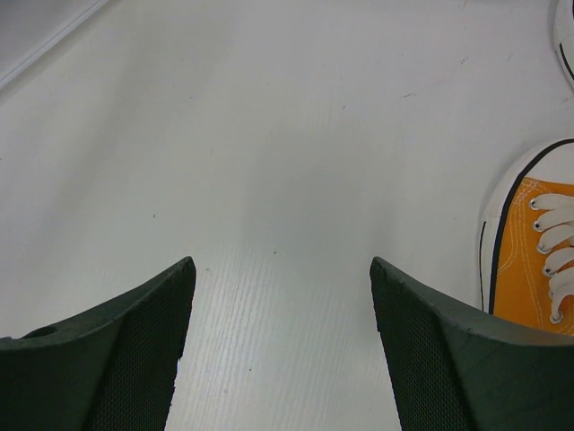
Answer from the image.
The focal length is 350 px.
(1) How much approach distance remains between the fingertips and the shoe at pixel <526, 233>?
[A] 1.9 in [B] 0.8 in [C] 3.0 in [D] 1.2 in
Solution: [C]
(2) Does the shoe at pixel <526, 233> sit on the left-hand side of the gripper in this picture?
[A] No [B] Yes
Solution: [A]
